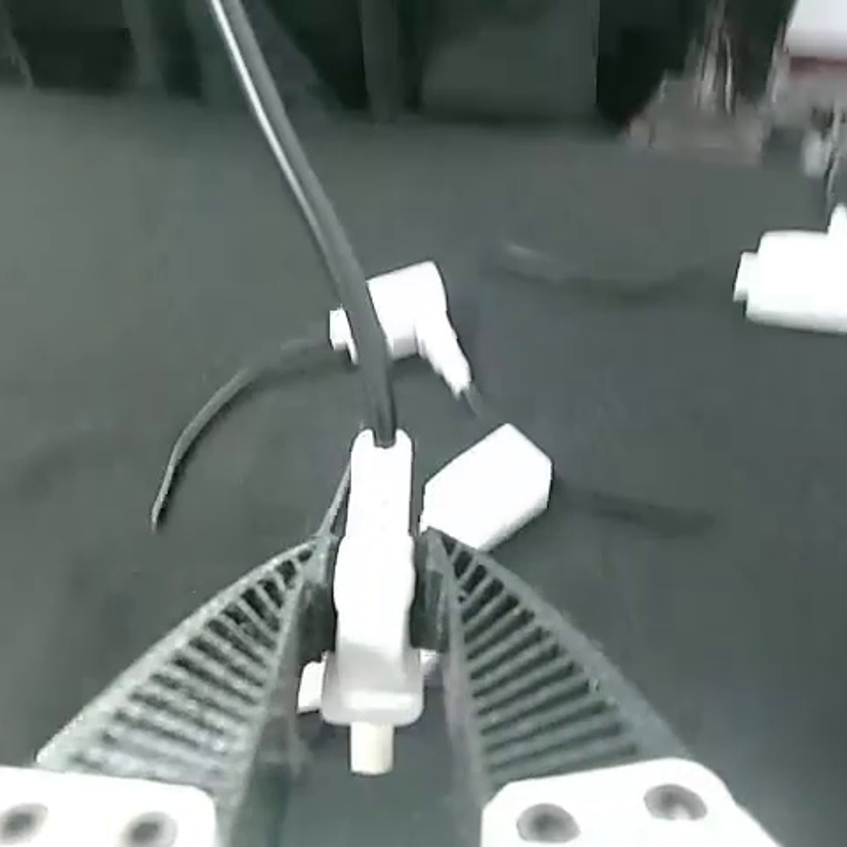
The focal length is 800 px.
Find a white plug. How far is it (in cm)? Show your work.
Position in the image: (486, 494)
Opposite edges: (458, 458), (514, 530)
Span in the image = √((514 − 458)² + (530 − 458)²) = 91 px
True span ≈ 3.7 cm
Depth = focal length × true span / span in the image = 800 × 3.7 / 91 = 32.5 cm
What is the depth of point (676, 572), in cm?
31.3
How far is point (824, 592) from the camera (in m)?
0.30
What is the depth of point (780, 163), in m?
0.43
